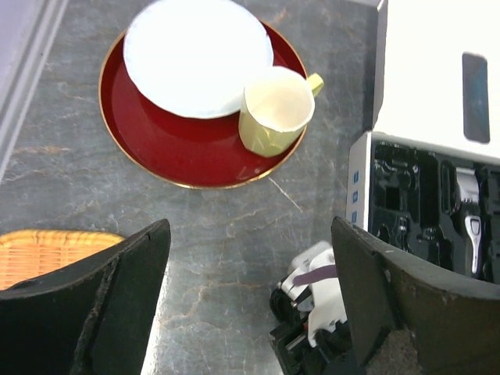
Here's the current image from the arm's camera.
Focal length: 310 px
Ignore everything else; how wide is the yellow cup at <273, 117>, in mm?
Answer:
79 millimetres.
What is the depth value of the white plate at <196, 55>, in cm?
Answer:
45.4 centimetres.
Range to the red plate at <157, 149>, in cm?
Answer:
42.7 centimetres.
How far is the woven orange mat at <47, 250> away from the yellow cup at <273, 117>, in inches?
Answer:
12.7 inches.
